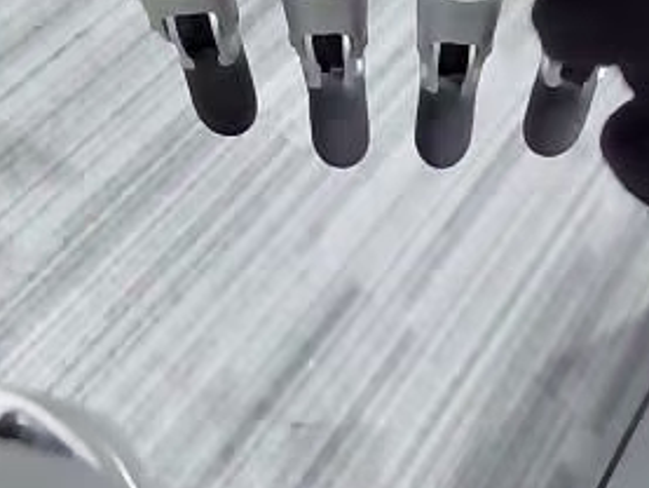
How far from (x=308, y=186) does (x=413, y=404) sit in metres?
0.214

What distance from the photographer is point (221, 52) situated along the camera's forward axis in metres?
0.157

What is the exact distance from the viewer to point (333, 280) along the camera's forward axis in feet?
2.061

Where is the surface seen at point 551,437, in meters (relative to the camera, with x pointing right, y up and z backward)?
(0.215, -0.187, -0.646)

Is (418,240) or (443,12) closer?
(443,12)

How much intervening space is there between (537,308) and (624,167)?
0.637m

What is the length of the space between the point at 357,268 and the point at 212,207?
131mm

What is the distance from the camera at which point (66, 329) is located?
56.8 cm

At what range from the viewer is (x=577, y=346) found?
0.678m

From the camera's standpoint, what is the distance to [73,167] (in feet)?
1.954

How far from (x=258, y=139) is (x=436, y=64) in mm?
503

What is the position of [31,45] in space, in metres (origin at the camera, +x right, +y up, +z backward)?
(-0.218, 0.152, -0.608)

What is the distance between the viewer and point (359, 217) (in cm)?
64.9

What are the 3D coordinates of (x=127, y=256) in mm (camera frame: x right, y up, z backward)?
(-147, -11, -590)

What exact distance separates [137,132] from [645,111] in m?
0.583

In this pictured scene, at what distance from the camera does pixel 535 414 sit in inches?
25.48

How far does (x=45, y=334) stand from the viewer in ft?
1.851

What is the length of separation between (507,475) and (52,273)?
0.410 m

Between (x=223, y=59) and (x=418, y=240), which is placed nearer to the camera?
(x=223, y=59)

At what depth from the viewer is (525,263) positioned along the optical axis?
68.4 cm
